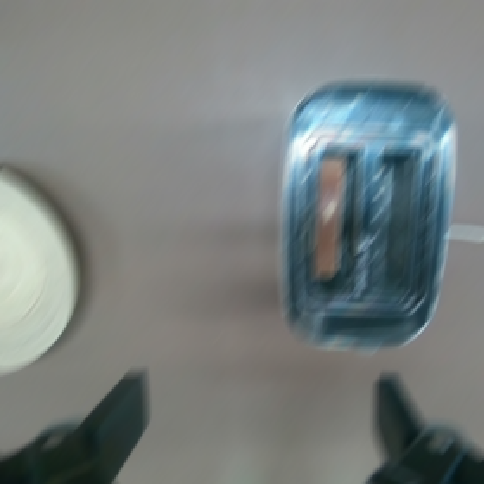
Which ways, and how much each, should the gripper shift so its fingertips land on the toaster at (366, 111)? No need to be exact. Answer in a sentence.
The fingertips will meet the toaster at (366, 111) after a gripper-frame move of 8 cm right, 15 cm up and 20 cm forward.
